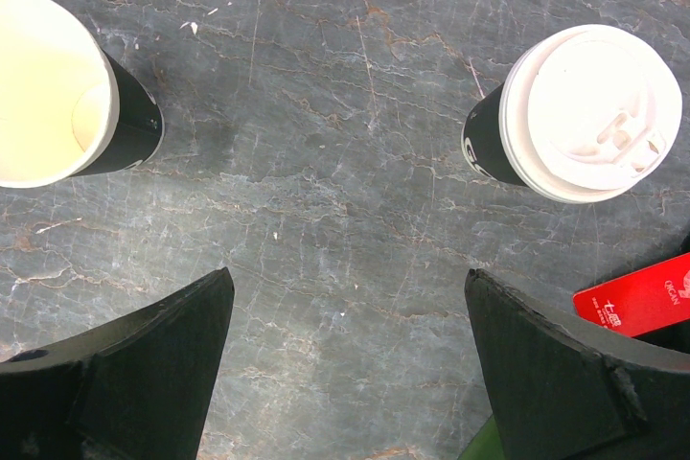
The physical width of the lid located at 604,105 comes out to 3.0 in.
